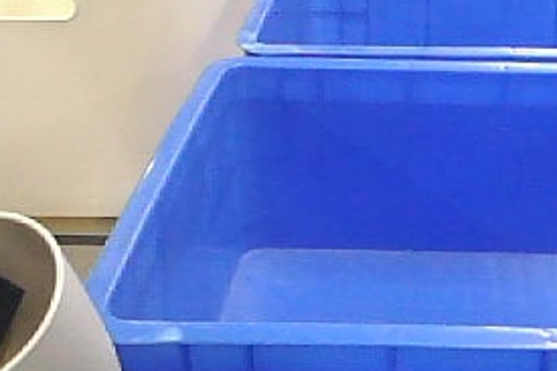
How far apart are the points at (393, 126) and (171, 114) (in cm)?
18.7
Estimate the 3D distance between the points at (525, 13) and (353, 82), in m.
0.38
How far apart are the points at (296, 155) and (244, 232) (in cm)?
7.4
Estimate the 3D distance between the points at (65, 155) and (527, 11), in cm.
49.3
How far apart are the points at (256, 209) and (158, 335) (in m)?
0.33
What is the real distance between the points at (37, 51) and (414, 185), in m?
0.31
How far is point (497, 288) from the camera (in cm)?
74.2
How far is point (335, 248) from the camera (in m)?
0.78
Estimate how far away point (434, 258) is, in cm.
77.4
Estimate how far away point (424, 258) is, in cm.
77.5
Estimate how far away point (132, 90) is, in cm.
78.2
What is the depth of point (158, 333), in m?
0.44
